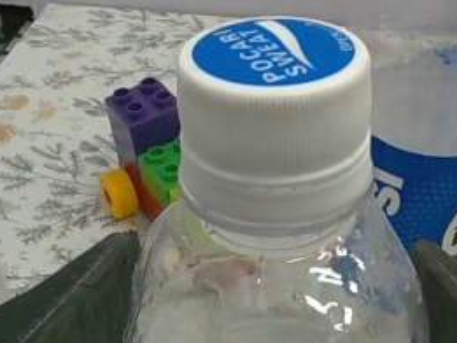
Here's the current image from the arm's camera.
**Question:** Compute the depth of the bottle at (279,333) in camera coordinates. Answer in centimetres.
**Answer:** 11.0 cm

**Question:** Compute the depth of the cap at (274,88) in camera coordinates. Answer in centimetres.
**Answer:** 9.3 cm

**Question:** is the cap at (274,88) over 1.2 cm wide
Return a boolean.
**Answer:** True

